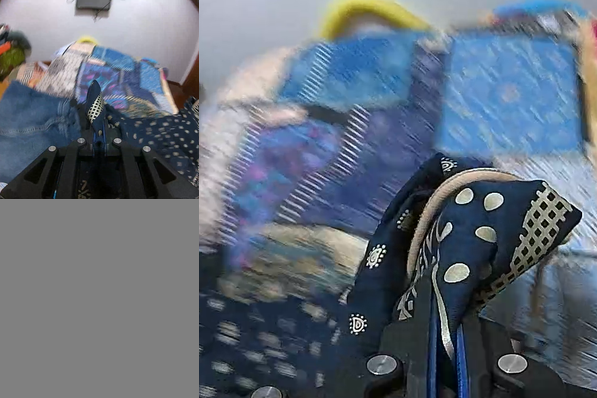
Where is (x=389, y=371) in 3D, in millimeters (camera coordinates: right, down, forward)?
(-3, 38, 74)

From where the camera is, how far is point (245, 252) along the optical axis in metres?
0.377

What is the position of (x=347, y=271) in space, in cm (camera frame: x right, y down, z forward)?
(-4.2, 5.9, 29.8)

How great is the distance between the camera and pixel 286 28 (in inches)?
51.58

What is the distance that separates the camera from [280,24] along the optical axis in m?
1.295

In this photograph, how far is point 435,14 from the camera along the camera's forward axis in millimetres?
1214

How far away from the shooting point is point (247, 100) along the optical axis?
23.97 inches

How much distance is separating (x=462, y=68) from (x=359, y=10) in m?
0.876

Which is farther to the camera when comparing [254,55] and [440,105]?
[254,55]

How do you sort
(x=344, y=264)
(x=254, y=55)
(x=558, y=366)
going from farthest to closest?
(x=254, y=55), (x=344, y=264), (x=558, y=366)

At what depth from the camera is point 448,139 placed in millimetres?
493

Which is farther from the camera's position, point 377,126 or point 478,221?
point 377,126

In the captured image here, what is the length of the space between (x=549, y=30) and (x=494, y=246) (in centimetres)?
52.2

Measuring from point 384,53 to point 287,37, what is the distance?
3.168 feet

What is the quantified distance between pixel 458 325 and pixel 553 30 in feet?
1.812

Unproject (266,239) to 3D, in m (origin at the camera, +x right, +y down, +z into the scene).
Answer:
(-0.137, 0.041, 0.361)

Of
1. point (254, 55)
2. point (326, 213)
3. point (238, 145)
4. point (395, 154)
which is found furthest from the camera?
point (254, 55)

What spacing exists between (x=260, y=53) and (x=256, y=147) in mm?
1056

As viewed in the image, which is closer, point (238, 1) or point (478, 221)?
point (478, 221)

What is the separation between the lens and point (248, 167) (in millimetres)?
543

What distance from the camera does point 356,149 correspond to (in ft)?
1.676

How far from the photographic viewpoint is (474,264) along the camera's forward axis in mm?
103

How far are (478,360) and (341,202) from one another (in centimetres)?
31.2
